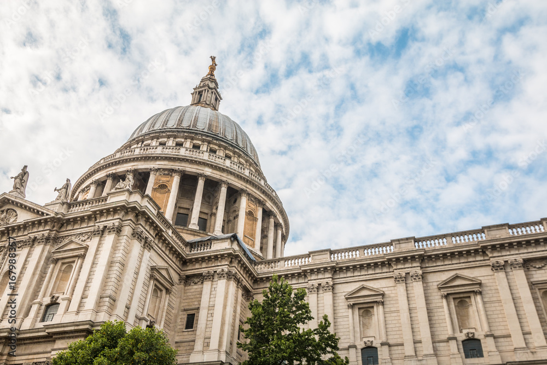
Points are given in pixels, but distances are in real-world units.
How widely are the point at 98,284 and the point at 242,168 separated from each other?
25.7m

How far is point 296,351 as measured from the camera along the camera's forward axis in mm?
20703

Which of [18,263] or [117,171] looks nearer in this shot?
[18,263]

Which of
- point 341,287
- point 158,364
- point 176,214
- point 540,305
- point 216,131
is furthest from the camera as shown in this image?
point 216,131

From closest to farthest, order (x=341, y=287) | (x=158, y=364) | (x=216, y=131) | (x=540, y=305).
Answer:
(x=158, y=364) → (x=540, y=305) → (x=341, y=287) → (x=216, y=131)

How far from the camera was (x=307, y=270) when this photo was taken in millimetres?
30031

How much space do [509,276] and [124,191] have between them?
74.5 ft

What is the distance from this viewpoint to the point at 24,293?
25.0 metres

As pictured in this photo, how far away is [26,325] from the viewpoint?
23625mm

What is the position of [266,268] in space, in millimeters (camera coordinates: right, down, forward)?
(-527, 6130, 32375)

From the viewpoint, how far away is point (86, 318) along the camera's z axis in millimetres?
21797

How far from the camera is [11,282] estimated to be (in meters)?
26.0

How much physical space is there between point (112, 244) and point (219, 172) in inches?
830

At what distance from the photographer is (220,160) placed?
46094 millimetres

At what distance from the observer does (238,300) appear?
2944 centimetres

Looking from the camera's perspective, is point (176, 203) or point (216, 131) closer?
point (176, 203)

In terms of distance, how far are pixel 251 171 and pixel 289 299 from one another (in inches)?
1049

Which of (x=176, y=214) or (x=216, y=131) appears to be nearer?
(x=176, y=214)

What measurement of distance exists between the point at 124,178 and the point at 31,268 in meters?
20.1

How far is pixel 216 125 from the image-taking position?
54094 mm

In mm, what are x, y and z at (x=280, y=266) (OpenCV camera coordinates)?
(519, 5881, 31875)

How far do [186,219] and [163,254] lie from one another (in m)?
14.7

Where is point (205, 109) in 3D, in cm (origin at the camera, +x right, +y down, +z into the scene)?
(-847, -919, 5684)
